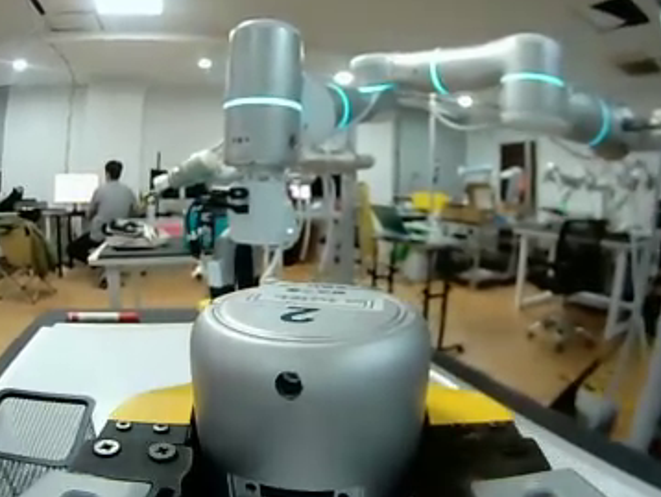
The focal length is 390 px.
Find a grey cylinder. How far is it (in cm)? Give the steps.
Position in the image: (264, 74)
Edge pixels: (226, 94), (300, 94)
Size in pixels = 300 - 226 = 74 px
Actual size ≈ 9.1 cm
Depth = focal length · actual size / size in pixels = 390 · 9.1 / 74 = 48.0 cm
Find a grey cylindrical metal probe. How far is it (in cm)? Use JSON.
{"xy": [311, 372], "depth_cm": 6.3}
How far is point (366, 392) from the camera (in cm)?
6.4
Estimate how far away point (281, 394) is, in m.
0.06
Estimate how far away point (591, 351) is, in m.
2.08
